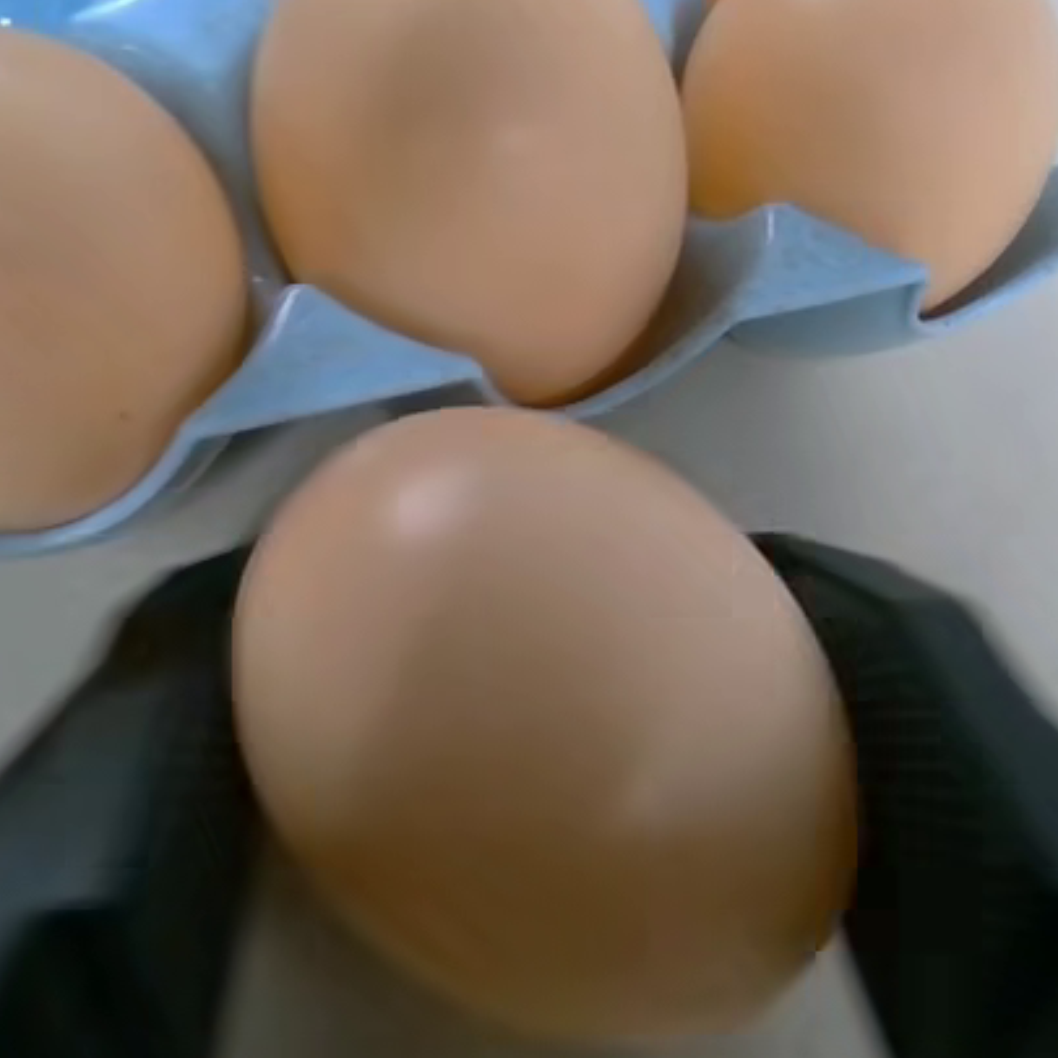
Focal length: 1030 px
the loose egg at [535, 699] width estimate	48 millimeters
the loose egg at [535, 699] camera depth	64 millimeters
